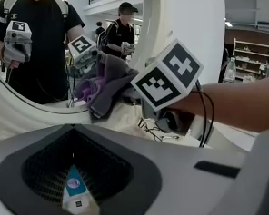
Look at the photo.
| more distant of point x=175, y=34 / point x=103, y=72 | point x=175, y=34 |
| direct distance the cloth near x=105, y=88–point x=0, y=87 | 21.0cm |
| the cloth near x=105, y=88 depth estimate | 29.7cm |
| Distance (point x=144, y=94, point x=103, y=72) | 13.4cm |
